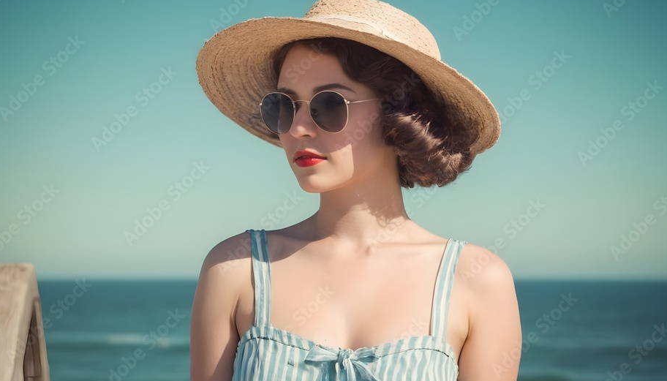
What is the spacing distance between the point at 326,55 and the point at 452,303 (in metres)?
0.99

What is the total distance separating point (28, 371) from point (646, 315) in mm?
31560

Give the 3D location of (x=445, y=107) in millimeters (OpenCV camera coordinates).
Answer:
(444, -329, 2826)

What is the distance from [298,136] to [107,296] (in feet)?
154

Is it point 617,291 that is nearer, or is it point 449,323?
point 449,323

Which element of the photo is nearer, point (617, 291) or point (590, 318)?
point (590, 318)

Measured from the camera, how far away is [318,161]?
248 cm

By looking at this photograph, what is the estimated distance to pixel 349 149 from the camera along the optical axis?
2.51 m

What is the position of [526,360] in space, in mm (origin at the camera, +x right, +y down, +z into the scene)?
(5417, 4770, 19914)

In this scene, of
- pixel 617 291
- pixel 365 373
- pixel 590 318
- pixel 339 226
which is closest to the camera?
pixel 365 373

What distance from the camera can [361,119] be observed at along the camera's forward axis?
2.53 m

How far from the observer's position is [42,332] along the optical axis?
2771 mm

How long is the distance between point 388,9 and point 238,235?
102 centimetres

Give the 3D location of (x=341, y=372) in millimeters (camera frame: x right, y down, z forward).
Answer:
(25, 594, 2304)

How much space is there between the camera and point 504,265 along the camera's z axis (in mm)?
2587

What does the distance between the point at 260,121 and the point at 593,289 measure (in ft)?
186

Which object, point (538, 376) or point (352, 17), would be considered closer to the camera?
point (352, 17)

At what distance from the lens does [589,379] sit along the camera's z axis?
18.4 metres

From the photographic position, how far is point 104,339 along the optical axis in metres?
24.9

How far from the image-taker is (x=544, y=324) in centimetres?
2781

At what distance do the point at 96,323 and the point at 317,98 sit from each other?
2800 centimetres

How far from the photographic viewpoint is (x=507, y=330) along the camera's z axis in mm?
2482

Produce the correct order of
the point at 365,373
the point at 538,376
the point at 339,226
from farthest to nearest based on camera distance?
1. the point at 538,376
2. the point at 339,226
3. the point at 365,373
